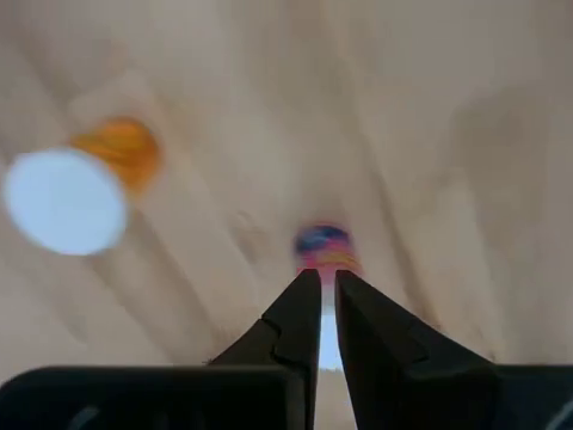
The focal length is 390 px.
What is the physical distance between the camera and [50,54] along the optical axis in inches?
7.31

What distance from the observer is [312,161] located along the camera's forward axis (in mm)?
212

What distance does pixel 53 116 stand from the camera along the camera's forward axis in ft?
0.654

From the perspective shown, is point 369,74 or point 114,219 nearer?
point 114,219

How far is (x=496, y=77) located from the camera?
19.3 centimetres

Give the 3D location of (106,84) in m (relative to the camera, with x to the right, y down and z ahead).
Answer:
(-0.089, -0.065, 0.192)

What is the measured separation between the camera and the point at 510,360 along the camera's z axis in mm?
287

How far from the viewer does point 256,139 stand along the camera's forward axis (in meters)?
0.206

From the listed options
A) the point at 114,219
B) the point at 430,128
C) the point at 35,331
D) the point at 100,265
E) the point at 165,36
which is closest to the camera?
the point at 114,219

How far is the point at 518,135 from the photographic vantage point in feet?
0.681

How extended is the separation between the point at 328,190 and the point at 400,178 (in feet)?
0.135

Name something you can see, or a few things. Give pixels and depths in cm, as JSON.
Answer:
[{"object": "orange white-capped bottle", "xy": [67, 196], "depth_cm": 14.7}]

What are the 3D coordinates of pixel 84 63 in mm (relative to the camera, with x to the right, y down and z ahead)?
(-98, -73, 188)

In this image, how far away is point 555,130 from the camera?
0.677ft

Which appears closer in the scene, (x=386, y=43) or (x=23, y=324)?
(x=386, y=43)

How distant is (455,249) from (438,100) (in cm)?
9.5

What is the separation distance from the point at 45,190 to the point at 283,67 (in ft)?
0.386
